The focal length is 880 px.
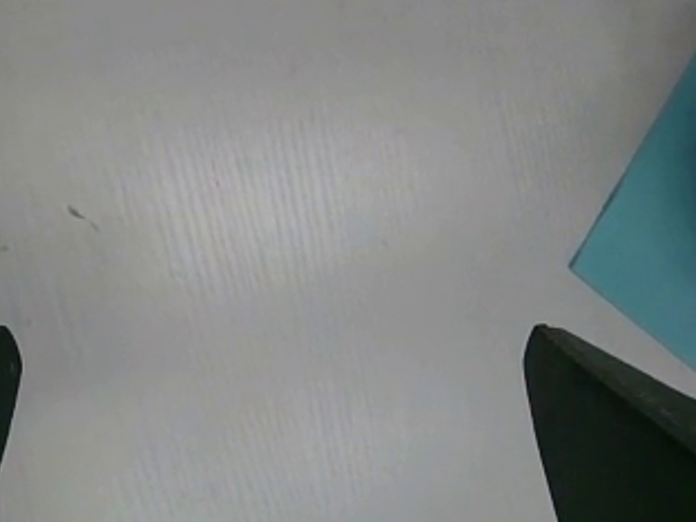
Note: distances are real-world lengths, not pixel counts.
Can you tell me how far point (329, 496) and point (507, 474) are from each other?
0.097 m

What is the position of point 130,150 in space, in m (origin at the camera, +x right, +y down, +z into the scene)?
(-0.093, -0.047, 0.369)

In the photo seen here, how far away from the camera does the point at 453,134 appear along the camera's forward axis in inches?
16.80

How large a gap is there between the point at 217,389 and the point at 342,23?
6.93 inches

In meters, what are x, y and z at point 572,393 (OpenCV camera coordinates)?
(0.032, 0.019, 0.130)

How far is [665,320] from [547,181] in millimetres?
106

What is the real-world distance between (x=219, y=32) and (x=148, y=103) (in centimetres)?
4.5

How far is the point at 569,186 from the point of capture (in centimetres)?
45.4

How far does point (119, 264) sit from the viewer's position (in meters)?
0.371

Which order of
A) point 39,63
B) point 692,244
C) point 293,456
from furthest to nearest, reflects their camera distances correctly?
point 692,244 → point 293,456 → point 39,63

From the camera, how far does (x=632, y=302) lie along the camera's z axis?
47.4 cm

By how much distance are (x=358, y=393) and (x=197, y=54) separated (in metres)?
0.173

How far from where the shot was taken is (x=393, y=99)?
414mm

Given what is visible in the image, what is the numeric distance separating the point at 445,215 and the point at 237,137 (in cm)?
10.9

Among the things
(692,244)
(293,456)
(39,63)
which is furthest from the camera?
(692,244)

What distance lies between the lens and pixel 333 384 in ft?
1.356

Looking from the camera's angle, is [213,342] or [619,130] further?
[619,130]

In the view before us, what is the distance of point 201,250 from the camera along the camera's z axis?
1.261 feet

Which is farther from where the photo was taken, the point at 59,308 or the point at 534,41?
the point at 534,41

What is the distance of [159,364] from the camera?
38.1cm

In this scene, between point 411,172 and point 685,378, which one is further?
point 685,378

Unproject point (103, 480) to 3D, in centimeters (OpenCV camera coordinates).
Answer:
(-10.7, 9.6, 37.6)

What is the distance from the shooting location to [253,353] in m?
0.397
